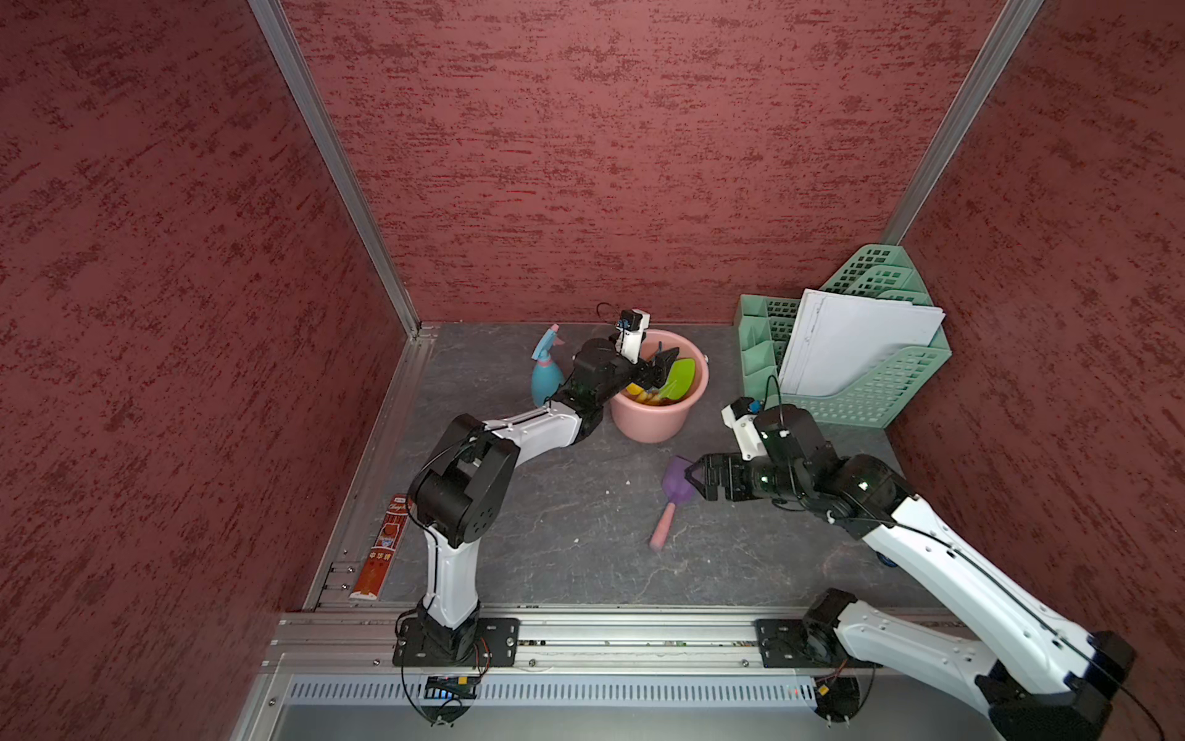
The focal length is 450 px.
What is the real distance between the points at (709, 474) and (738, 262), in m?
0.66
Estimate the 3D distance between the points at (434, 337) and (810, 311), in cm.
94.6
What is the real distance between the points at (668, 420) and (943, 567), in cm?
55.1
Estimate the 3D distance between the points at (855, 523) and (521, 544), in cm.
60.0
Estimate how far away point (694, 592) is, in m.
0.81
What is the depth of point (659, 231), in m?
1.04
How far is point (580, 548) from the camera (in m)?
0.86
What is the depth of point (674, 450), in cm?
99.7
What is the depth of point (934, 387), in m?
0.91
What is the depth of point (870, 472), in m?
0.50
